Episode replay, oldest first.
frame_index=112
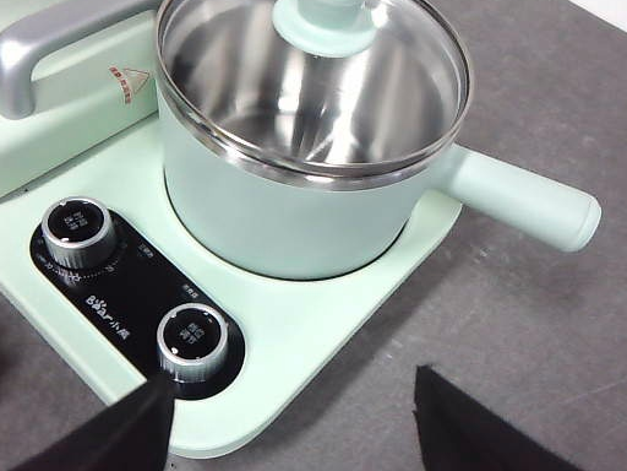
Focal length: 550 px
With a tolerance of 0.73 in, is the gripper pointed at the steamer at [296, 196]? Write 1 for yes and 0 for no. 1
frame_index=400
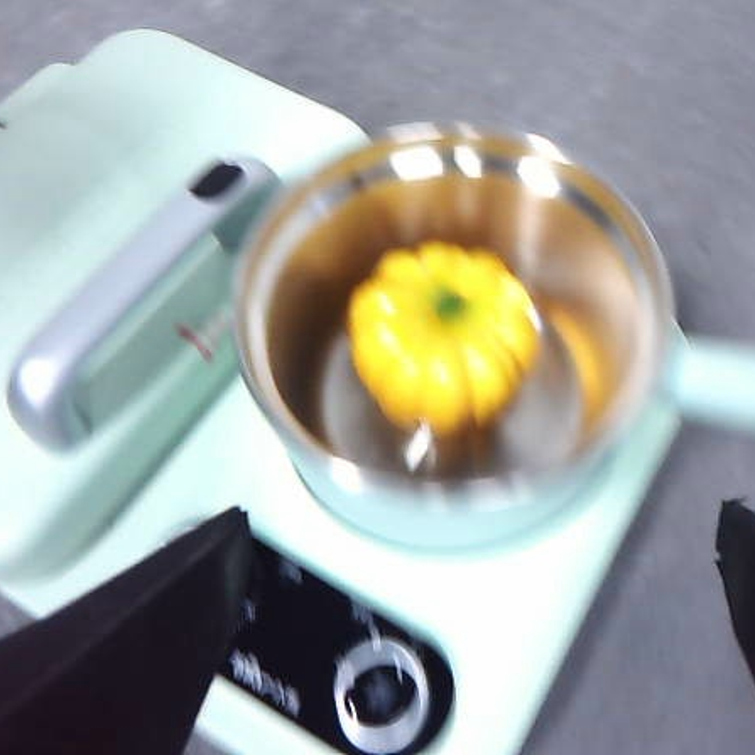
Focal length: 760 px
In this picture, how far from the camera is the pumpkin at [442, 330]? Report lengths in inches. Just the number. 11.8
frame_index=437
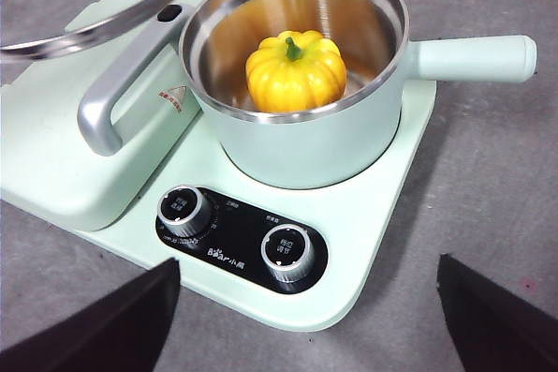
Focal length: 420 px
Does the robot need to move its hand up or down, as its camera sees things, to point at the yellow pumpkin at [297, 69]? up
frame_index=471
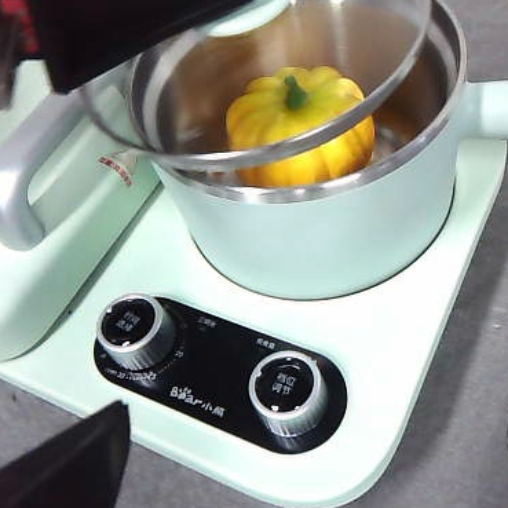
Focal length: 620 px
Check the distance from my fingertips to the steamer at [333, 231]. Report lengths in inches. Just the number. 6.0
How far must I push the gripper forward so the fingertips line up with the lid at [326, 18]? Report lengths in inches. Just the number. 9.7
